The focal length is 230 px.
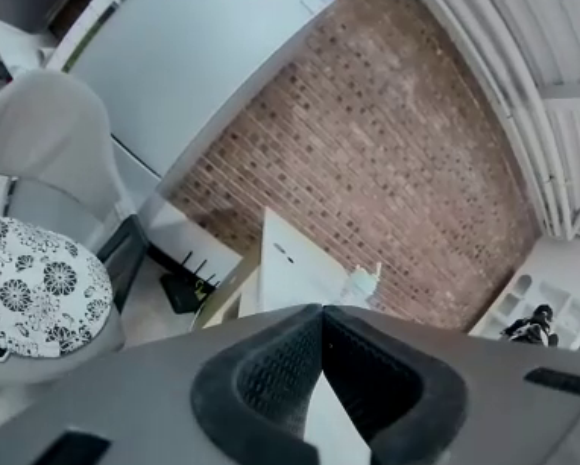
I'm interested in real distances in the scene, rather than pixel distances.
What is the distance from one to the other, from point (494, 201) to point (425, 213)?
0.922 metres

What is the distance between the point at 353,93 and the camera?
1.269 m

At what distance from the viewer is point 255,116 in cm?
126.5

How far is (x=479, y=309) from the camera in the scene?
7.568ft

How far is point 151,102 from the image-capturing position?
0.634m

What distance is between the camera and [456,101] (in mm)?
1348

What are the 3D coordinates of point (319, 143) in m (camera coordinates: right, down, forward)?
(0.181, -0.560, 1.372)

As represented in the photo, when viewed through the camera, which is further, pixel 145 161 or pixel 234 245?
pixel 234 245

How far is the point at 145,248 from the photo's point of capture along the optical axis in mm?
554

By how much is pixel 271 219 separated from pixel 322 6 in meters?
0.937

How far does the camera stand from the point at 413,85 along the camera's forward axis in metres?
1.280

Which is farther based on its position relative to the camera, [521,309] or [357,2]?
[521,309]

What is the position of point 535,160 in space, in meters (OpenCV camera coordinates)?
(2.374, -0.613, 1.438)

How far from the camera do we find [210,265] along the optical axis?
1545 mm

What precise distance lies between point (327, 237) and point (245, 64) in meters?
1.225

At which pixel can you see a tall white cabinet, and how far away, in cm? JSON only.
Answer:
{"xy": [196, 37], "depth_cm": 56.9}

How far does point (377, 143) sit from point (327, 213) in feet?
1.958

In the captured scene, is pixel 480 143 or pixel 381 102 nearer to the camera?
pixel 381 102
